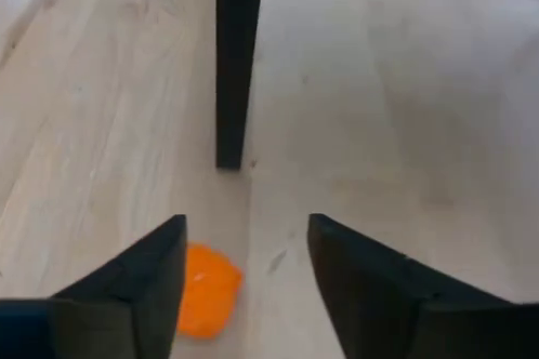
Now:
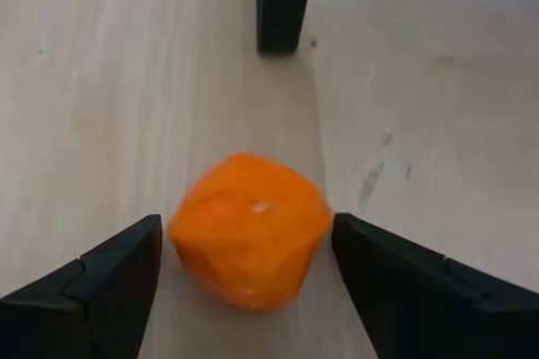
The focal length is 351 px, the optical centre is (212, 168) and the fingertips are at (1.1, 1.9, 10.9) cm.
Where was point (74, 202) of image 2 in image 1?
[85, 262]
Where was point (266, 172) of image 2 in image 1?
[204, 258]
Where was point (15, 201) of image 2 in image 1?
[47, 258]
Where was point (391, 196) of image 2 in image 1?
[287, 274]
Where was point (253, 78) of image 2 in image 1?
[211, 187]
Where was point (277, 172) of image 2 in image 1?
[210, 258]
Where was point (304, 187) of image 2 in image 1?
[231, 266]
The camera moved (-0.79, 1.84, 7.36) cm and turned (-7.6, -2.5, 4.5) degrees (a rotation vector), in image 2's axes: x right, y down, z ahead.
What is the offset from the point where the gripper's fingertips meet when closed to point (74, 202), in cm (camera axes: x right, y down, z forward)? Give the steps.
Same point in image 1: (85, 262)
Lens distortion: small
With the camera's turn undone = (85, 262) rotated by (7.6, 2.5, -4.5) degrees = (111, 221)
Parallax in x = 111 - 74 = 37 px
Pixels from centre = 111 - 212 = -101 px
Depth = (focal length · move right - pixels from centre · move ahead) / parallax = (351 · (-0.79) - (-101) · 7.36) / 37 = (-277.29 - (-743.36)) / 37 = 466.07 / 37 = 12.6 cm
Right of the camera = (x - centre x) · depth / focal length = (74 - 212) · 12.6 / 351 = -5.0 cm
Down from the camera = (y - centre y) · depth / focal length = (202 - 168) · 12.6 / 351 = 1.2 cm
Offset = (right, down, depth) - fingertips = (-5.0, 1.2, 12.6) - (1.1, 1.9, 10.9) = (-6.1, -0.7, 1.7) cm
Between the fingers? no
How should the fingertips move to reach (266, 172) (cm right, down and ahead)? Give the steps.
Same point in image 1: (204, 258)
Lens distortion: small
With the camera's turn undone = (204, 258) rotated by (7.6, 2.5, -4.5) degrees = (224, 210)
Parallax in x = 224 - 266 = -42 px
Pixels from centre = 224 - 212 = 12 px
Depth = (focal length · move right - pixels from centre · move ahead) / parallax = (351 · (-0.79) - 12 · 7.36) / (-42) = (-277.29 - 88.32) / (-42) = -365.61 / (-42) = 8.7 cm
Right of the camera = (x - centre x) · depth / focal length = (266 - 212) · 8.7 / 351 = 1.3 cm
Down from the camera = (y - centre y) · depth / focal length = (172 - 168) · 8.7 / 351 = 0.1 cm
Offset = (right, down, depth) - fingertips = (1.3, 0.1, 8.7) - (1.1, 1.9, 10.9) = (0.2, -1.8, -2.2) cm
Between the fingers? no
